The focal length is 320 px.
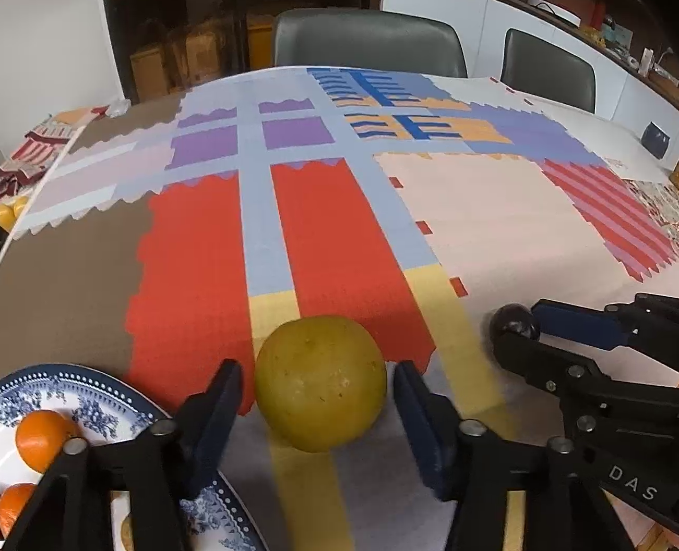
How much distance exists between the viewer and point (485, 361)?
0.479ft

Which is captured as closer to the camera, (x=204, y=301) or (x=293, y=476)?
(x=293, y=476)

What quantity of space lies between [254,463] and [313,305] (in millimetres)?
81

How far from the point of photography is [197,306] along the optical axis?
0.510 ft

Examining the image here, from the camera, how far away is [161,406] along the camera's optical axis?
12.1cm

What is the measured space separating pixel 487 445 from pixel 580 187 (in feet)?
1.12

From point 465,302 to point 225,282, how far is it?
0.13 meters

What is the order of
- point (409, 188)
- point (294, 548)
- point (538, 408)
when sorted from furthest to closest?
point (409, 188)
point (538, 408)
point (294, 548)

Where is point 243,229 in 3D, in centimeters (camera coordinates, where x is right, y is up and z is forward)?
(-5.9, 2.9, 19.2)

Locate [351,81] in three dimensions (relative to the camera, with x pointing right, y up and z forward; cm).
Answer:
(2.1, 27.3, 39.1)

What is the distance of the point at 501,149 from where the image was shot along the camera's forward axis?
0.970 ft

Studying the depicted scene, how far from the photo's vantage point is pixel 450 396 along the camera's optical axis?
13.4cm

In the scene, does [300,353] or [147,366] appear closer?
[300,353]

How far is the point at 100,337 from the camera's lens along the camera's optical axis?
13.7 cm

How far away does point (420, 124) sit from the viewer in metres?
0.31

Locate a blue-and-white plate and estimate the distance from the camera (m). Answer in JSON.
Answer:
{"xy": [123, 400], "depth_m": 0.107}

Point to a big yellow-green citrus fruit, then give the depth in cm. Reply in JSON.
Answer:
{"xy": [321, 384], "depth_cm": 9.2}

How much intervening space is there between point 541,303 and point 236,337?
159 mm

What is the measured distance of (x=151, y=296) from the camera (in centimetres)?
15.7
